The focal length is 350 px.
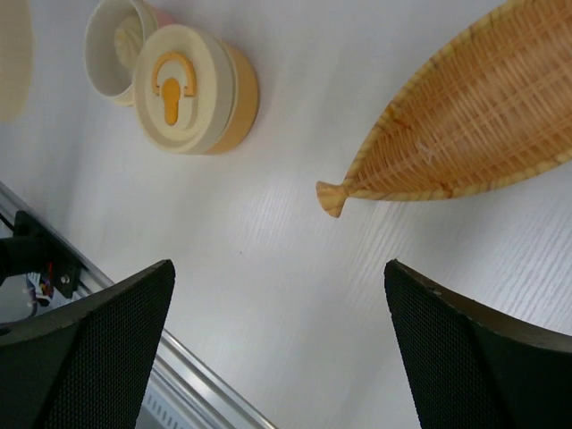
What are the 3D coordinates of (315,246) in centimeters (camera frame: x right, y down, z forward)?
(2.9, 2.8, 33.8)

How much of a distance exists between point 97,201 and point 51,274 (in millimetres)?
177

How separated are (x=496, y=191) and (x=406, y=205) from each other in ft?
0.217

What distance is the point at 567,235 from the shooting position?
23.9cm

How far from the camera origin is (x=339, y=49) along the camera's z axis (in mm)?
310

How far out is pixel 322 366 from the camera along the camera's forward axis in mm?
345

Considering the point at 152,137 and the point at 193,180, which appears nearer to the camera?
the point at 152,137

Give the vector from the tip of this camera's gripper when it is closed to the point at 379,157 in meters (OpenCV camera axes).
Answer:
(0.076, -0.066, 0.121)

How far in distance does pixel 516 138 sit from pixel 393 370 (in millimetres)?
213

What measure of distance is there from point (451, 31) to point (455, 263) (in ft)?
0.586

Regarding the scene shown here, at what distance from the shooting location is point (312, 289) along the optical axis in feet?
1.128

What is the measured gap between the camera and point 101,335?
0.089 m

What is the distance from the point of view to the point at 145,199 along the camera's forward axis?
0.456m

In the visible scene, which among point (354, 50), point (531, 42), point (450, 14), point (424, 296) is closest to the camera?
point (424, 296)

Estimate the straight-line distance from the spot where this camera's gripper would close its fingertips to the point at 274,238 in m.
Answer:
0.212

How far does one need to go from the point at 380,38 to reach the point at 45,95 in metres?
0.541

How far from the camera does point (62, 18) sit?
516 mm

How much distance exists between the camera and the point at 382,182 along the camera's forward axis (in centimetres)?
26.7

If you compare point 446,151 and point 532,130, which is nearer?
point 532,130

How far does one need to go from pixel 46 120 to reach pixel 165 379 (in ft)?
1.480

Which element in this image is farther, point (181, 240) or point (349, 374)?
point (181, 240)

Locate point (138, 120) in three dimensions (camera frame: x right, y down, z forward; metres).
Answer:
(-0.150, -0.099, 0.354)

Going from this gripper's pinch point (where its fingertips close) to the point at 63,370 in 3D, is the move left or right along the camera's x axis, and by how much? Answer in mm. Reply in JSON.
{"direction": "left", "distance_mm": 44}

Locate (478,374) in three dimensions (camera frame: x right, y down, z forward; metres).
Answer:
(0.044, 0.036, 0.079)

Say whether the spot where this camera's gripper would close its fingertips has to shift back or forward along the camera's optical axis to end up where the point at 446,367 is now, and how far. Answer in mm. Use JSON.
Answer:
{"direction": "back", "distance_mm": 55}

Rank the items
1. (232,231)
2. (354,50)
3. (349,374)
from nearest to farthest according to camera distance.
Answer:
(354,50), (349,374), (232,231)

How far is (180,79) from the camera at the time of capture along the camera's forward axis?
1.039 feet
